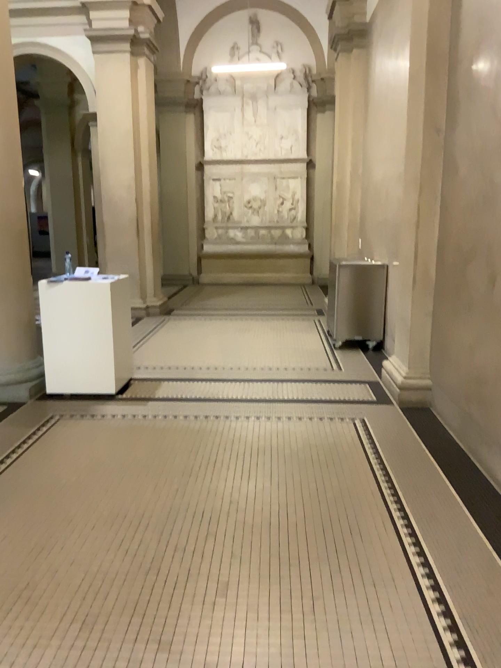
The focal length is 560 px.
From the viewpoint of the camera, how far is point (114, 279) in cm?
477

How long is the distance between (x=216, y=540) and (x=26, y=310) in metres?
3.10

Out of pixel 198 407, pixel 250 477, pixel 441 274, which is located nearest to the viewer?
pixel 250 477

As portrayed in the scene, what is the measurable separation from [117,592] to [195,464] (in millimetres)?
1233

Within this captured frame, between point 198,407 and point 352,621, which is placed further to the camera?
point 198,407

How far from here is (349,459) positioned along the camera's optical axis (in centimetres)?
355

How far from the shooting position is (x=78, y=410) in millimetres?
4504

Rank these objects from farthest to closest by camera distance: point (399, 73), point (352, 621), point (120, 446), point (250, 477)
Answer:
1. point (399, 73)
2. point (120, 446)
3. point (250, 477)
4. point (352, 621)

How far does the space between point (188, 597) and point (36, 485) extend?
1.36 meters

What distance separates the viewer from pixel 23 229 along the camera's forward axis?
4797 millimetres

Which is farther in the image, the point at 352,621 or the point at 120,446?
the point at 120,446

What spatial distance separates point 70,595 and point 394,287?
350cm

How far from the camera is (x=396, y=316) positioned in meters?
4.77

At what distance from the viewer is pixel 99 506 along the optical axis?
9.64 ft

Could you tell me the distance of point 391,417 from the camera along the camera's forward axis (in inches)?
170

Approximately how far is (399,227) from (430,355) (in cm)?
109

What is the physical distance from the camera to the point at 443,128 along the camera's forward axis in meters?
4.16

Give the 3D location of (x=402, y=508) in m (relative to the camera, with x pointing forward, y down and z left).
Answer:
(2.91, 0.95, -0.80)

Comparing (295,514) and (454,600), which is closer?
(454,600)

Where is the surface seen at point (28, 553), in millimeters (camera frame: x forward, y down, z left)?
(2525, 1025, 999)

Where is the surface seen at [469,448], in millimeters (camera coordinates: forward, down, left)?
(3605, 790, -1424)

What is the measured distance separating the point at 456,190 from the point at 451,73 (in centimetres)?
90

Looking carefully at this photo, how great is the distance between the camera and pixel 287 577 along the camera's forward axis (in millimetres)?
2365
